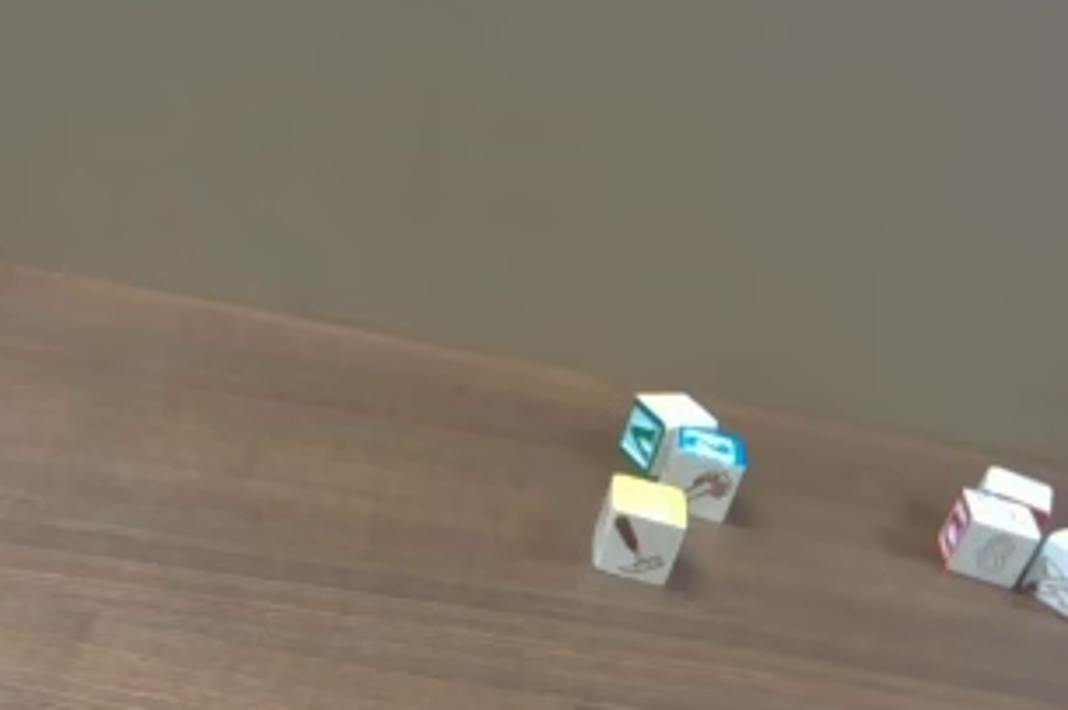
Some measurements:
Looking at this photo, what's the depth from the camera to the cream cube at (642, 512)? 17.8 inches
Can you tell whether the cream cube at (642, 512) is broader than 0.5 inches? yes
